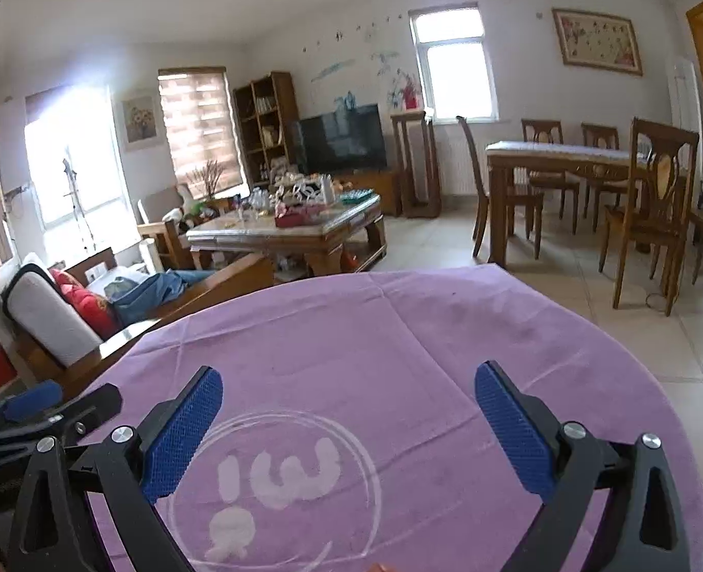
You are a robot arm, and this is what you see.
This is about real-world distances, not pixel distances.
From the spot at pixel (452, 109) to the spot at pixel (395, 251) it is 1.8 meters.
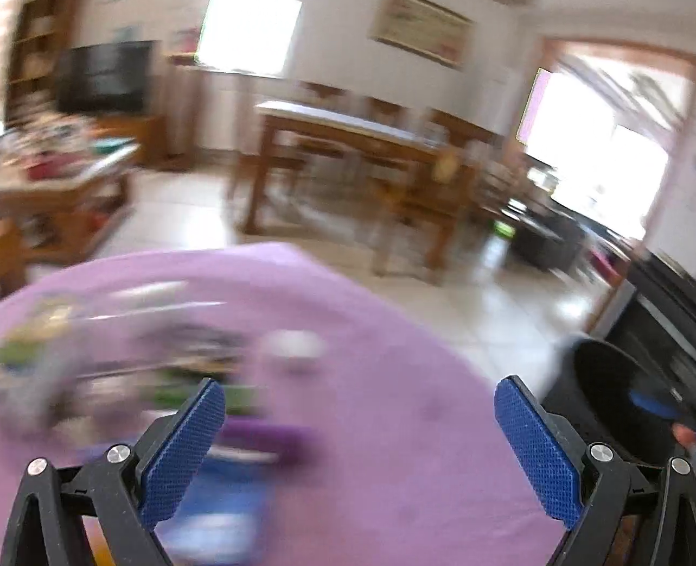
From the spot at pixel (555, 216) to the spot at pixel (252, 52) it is 3.2 meters.
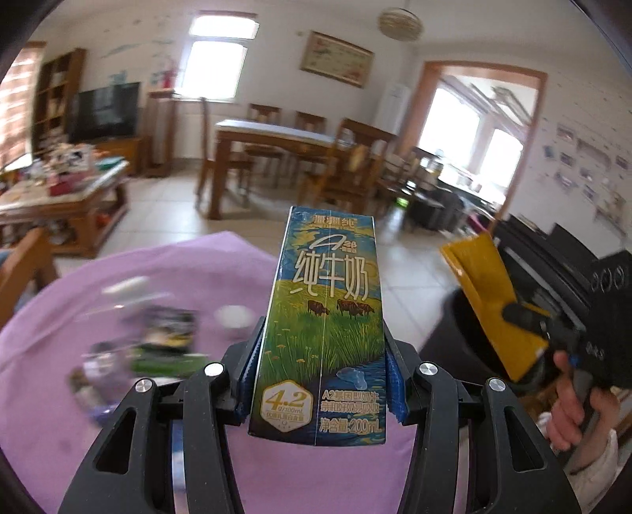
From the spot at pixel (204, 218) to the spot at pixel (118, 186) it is 0.9 meters.
